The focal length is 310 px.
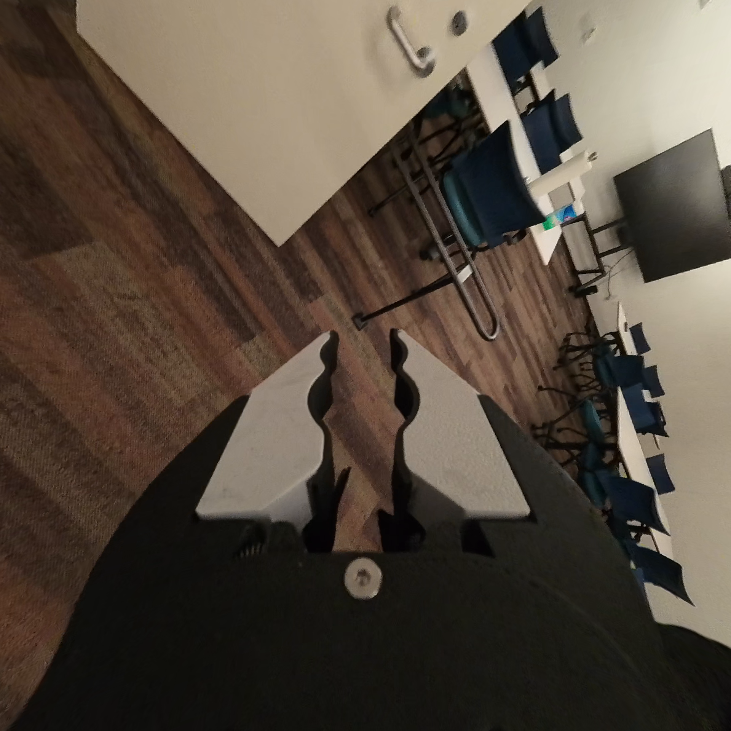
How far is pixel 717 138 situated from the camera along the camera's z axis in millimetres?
3987

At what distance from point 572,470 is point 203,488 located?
432.9cm

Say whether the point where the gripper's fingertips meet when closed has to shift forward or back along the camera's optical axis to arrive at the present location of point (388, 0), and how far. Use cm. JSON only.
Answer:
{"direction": "forward", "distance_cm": 56.2}

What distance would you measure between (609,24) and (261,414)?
6847mm

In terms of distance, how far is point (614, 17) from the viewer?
4011mm

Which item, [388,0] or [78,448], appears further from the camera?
[78,448]

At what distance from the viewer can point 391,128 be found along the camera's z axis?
90.7cm

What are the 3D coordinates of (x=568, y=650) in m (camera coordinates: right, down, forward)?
(0.028, 0.039, 0.042)

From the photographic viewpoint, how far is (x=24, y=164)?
2.953 feet

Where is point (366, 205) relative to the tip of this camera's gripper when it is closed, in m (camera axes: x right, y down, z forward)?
(0.008, -1.002, 1.792)

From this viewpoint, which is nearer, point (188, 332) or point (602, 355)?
point (188, 332)

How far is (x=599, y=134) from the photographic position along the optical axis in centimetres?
458.3

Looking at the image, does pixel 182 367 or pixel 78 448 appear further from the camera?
pixel 182 367

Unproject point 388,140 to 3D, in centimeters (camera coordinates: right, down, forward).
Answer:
(7.0, -68.4, 93.3)

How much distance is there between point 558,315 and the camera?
4.472 meters

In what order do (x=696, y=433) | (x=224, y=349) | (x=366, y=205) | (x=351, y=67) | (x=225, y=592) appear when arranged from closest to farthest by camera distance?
(x=225, y=592)
(x=351, y=67)
(x=224, y=349)
(x=366, y=205)
(x=696, y=433)

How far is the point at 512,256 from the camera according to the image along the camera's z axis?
11.877ft

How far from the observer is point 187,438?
104.8 centimetres

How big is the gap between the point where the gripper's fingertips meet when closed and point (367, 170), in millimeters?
2246

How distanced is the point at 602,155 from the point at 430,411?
662.8 centimetres

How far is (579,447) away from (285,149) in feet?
10.445

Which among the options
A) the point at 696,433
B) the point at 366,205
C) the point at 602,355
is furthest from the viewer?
the point at 696,433

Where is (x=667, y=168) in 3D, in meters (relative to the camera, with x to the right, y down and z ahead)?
(3.996, -2.609, 4.061)

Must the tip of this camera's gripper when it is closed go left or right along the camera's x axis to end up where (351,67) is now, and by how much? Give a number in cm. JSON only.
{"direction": "left", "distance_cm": 3.7}

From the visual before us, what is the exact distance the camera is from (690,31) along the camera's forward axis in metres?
3.745

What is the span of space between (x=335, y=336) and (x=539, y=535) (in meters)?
0.094

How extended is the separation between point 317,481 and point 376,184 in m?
2.331
